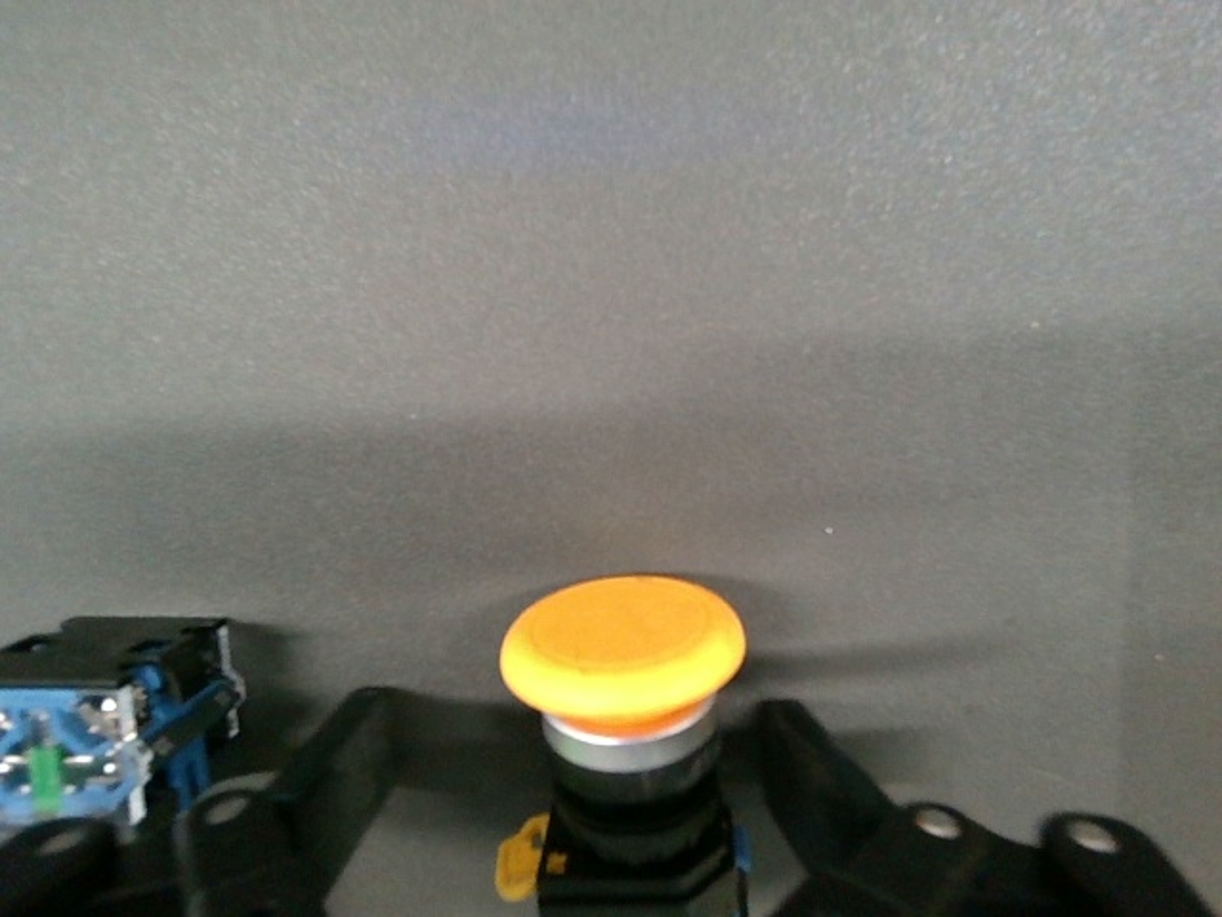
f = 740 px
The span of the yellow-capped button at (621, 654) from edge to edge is 3.9 cm.
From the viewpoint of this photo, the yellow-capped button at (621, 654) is 11.5 cm away.
